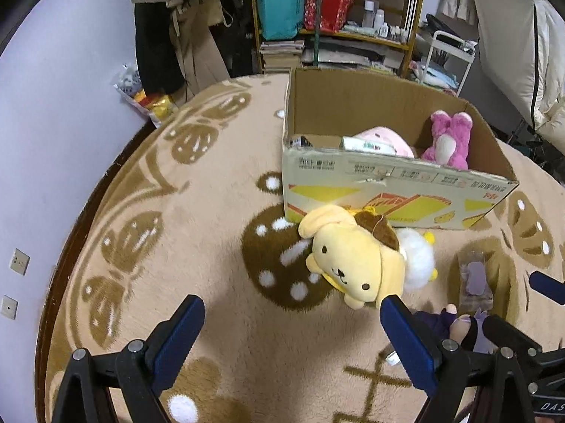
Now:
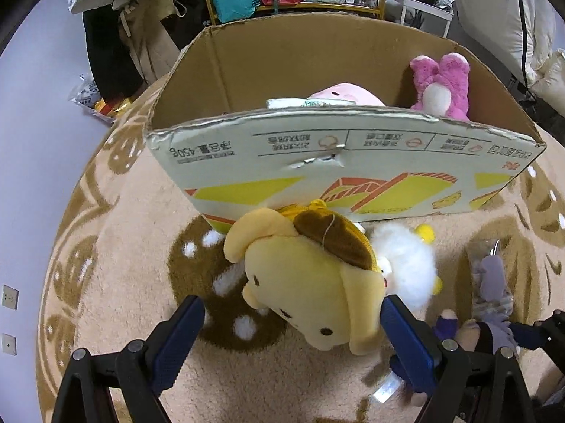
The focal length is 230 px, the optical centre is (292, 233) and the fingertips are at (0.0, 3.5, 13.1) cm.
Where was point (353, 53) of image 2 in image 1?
[391, 104]
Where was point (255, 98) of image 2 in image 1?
[315, 126]
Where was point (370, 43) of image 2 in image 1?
[404, 99]
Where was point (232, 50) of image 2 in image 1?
[308, 89]
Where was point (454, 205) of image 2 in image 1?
[450, 222]
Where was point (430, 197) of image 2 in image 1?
[432, 213]
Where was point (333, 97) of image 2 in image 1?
[377, 139]
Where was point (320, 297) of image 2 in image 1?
[366, 260]
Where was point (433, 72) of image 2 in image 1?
[446, 125]
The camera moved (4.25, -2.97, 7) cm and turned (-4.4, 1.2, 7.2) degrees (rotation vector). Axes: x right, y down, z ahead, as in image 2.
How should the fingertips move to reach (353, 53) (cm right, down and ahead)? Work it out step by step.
Match in image 1: (391, 104)
Lens distortion: too large to triangulate
Depth by eye ~ 15.6 cm
Right of the camera ~ 5.5 cm
Down from the camera ~ -16.5 cm
Offset = (right, down, depth) - fingertips = (5.5, -16.5, 15.6) - (0.0, 3.5, 13.1) = (5.5, -20.0, 2.5) cm
Between the fingers? no
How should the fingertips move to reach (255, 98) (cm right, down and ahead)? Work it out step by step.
Match in image 1: (315, 126)
Lens distortion: too large to triangulate
Depth by eye ~ 20.2 cm
Right of the camera ~ -3.8 cm
Down from the camera ~ -13.7 cm
Offset = (right, down, depth) - fingertips = (-3.8, -13.7, 20.2) - (0.0, 3.5, 13.1) = (-3.8, -17.2, 7.1) cm
Between the fingers? no
